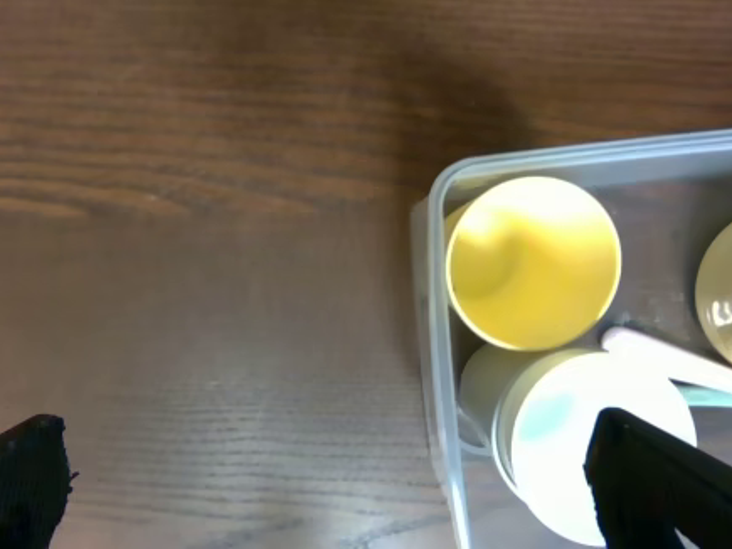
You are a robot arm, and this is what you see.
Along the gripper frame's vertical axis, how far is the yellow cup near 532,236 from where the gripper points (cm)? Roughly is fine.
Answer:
Down 5 cm
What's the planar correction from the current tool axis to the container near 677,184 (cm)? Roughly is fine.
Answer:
Right 22 cm and down 4 cm
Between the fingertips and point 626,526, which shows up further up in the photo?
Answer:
The fingertips
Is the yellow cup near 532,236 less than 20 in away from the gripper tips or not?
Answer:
Yes
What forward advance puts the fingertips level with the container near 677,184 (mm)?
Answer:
Around 241 mm
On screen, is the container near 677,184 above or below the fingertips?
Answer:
Above
